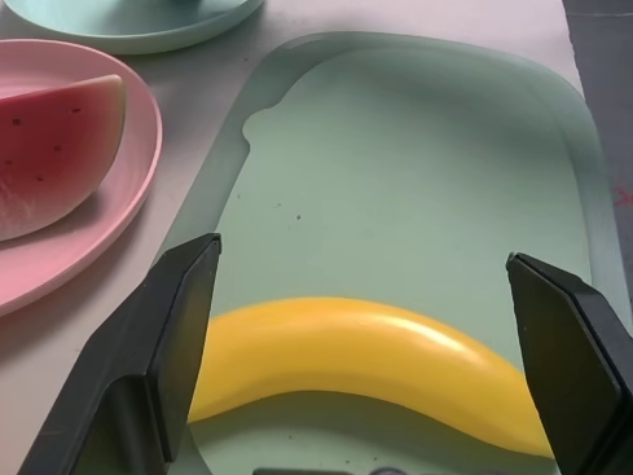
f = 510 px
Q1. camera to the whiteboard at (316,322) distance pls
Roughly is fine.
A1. I don't see any whiteboard in this image.

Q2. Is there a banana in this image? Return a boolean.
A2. True

